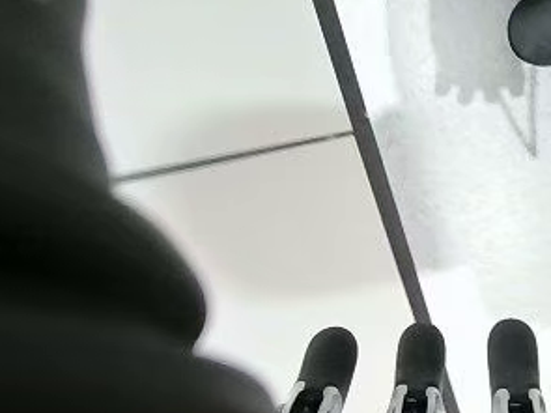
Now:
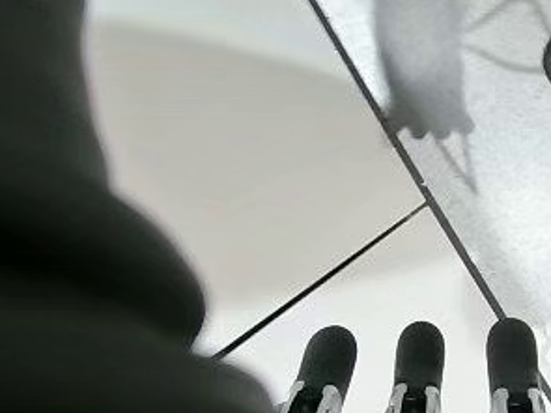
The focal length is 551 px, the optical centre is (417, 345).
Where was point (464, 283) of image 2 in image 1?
[371, 226]
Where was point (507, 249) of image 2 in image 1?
[434, 206]
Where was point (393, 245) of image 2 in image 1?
[297, 166]
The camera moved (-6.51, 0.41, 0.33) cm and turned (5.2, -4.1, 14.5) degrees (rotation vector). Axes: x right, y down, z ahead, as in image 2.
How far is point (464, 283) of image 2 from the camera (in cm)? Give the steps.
Same point in image 1: (371, 226)
Lens distortion: small
Corrected for the turn = (371, 226) rotated by (-5.2, 4.1, -14.5) degrees = (389, 287)
Shift in x = 389 - 464 = -75 px
Pixels from centre = 389 - 417 = -28 px
Depth = (focal length * move right - pixels from centre * move ahead) / shift = (551 * (-6.51) - (-28) * 0.33) / (-75) = (-3587.01 - (-9.24)) / (-75) = -3577.77 / (-75) = 47.7 cm
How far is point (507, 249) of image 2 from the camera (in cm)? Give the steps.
Same point in image 1: (434, 206)
Lens distortion: small
Corrected for the turn = (434, 206) rotated by (-5.2, 4.1, -14.5) degrees = (444, 253)
Shift in x = 444 - 507 = -63 px
Pixels from centre = 444 - 417 = 27 px
Depth = (focal length * move right - pixels from centre * move ahead) / shift = (551 * (-6.51) - 27 * 0.33) / (-63) = (-3587.01 - 8.91) / (-63) = -3595.92 / (-63) = 57.1 cm
